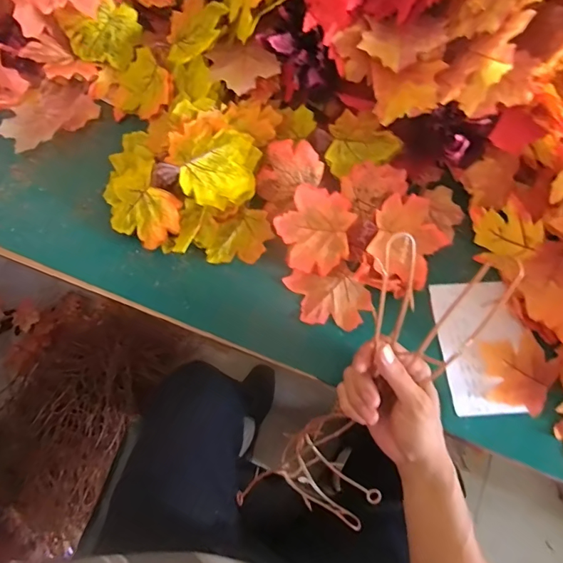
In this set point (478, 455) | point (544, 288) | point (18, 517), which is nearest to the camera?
point (544, 288)

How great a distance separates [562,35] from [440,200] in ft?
0.630

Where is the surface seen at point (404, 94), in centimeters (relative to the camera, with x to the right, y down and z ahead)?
(13.0, -19.8, 44.7)

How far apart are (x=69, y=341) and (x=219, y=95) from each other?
78.7 centimetres

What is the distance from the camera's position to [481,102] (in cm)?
41.9

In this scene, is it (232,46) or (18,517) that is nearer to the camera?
(232,46)

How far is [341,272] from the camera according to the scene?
0.469 metres

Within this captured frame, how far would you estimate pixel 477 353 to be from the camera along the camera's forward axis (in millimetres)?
443

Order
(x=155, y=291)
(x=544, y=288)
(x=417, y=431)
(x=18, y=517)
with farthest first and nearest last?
(x=18, y=517), (x=155, y=291), (x=544, y=288), (x=417, y=431)

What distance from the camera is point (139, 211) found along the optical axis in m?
0.458

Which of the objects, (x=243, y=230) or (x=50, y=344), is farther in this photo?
(x=50, y=344)

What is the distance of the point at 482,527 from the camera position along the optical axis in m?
1.035

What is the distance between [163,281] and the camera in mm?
477

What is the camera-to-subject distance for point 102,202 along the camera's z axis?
50.5 cm

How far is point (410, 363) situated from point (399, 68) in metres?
0.299

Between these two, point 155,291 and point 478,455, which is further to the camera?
point 478,455

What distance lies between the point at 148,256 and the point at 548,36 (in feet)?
1.564

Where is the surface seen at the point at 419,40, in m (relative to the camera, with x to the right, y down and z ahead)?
(0.145, -0.254, 0.445)

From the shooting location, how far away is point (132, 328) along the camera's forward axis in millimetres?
1018

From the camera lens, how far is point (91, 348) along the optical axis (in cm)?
102.6

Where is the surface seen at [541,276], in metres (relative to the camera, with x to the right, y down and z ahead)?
(0.257, -0.005, 0.417)

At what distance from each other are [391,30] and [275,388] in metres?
0.831

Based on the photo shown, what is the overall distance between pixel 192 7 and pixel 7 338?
0.949 metres
